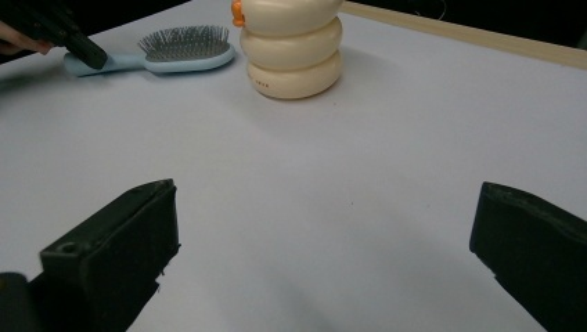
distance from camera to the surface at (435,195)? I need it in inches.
~8.2 inches
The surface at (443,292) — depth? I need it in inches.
~6.4 inches
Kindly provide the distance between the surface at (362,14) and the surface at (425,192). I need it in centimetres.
~40.8 centimetres
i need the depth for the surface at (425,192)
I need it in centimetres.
~21.2 centimetres
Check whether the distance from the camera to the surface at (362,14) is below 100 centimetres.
yes
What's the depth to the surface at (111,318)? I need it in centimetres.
~6.1 centimetres
